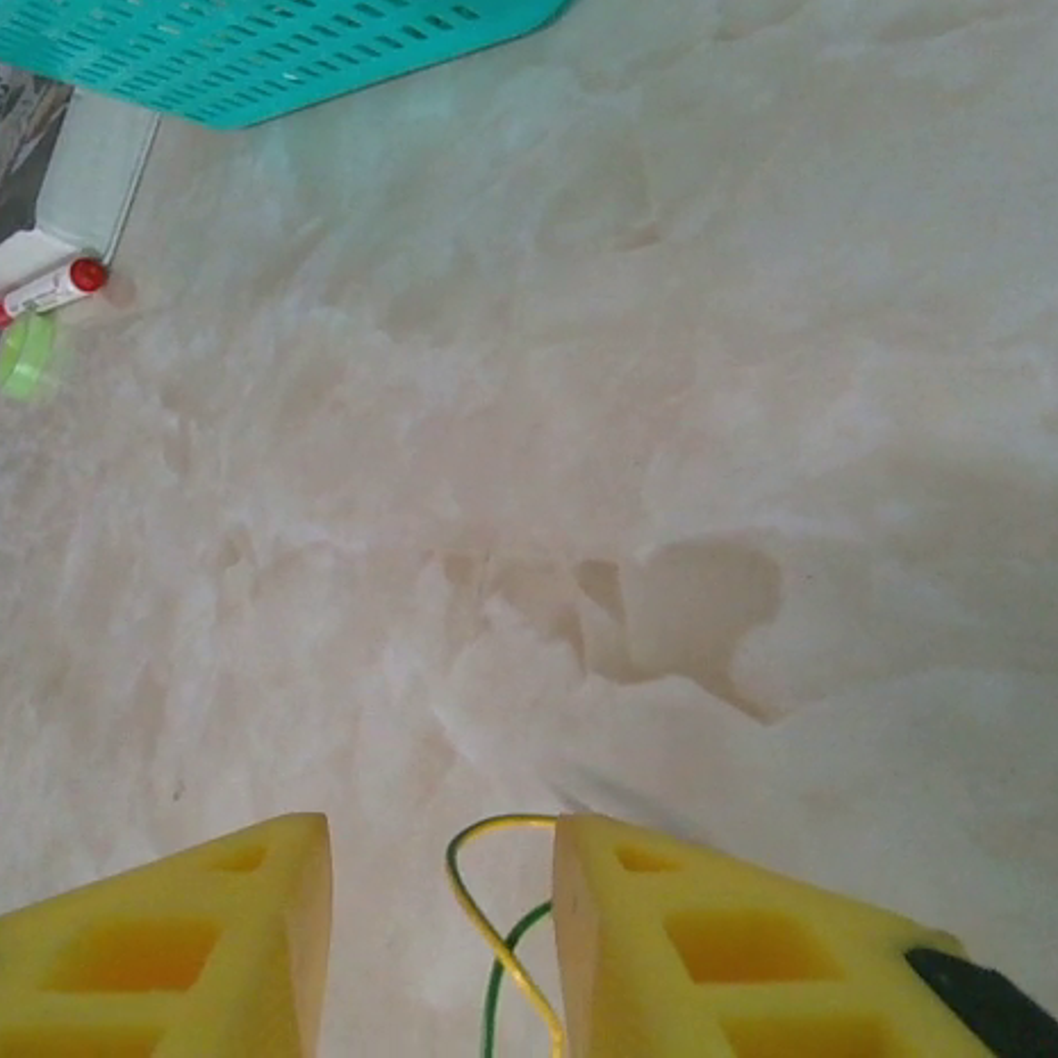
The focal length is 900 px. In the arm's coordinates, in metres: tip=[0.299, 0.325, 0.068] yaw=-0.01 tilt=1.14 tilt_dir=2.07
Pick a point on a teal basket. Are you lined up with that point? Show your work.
Teal basket: pixel (224, 46)
Going straight down, the gripper lands at: (724, 887)
Offset right in the picture ≈ -0.091 m
Offset up in the picture ≈ 0.226 m
Picture right, in the arm's axes = (cos(yaw), sin(yaw)) = (cos(-0.01), sin(-0.01)) = (1.000, -0.010)
Picture up, in the arm's axes = (-sin(yaw), cos(yaw)) = (0.010, 1.000)
Move = offset right × picture right + offset up × picture up = -0.091 × (1.000, -0.010) + 0.226 × (0.010, 1.000) = (-0.089, 0.227) m
Goal = tip + move = (0.299, 0.325) + (-0.089, 0.227) = (0.210, 0.552) m
Distance to move = √((-0.089)² + 0.227²) = 0.244 m
Lined up (within 0.02 m)? 0.244 ≥ 0.02, so no
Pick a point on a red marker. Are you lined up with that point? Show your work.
Red marker: pixel (78, 278)
Going straight down, the gripper lands at: (724, 887)
Offset right in the picture ≈ -0.273 m
Offset up in the picture ≈ 0.275 m
Picture right, in the arm's axes = (cos(yaw), sin(yaw)) = (cos(-0.01), sin(-0.01)) = (1.000, -0.010)
Picture up, in the arm's axes = (-sin(yaw), cos(yaw)) = (0.010, 1.000)
Move = offset right × picture right + offset up × picture up = -0.273 × (1.000, -0.010) + 0.275 × (0.010, 1.000) = (-0.270, 0.278) m
Goal = tip + move = (0.299, 0.325) + (-0.270, 0.278) = (0.029, 0.603) m
Distance to move = √((-0.270)² + 0.278²) = 0.388 m
Lined up (within 0.02 m)? 0.388 ≥ 0.02, so no
